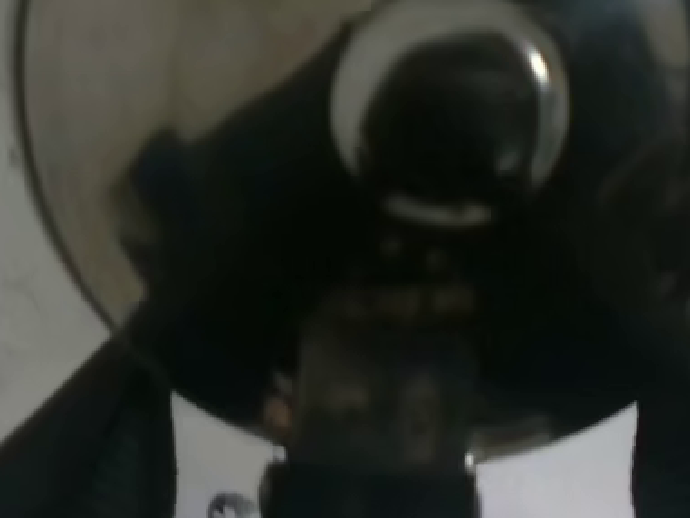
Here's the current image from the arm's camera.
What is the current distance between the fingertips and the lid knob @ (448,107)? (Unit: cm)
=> The gap from the gripper tips to the lid knob @ (448,107) is around 4.3cm.
